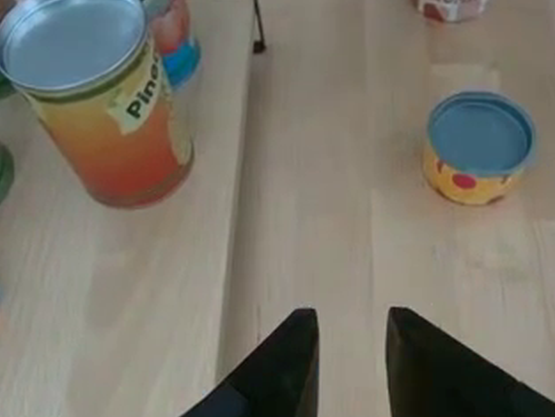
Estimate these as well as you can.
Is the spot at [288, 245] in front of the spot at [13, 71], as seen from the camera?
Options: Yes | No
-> No
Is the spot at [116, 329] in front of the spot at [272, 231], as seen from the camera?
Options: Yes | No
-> Yes
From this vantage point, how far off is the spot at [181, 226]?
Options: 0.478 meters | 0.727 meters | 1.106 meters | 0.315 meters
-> 0.315 meters
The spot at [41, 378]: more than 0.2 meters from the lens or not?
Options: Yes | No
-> Yes
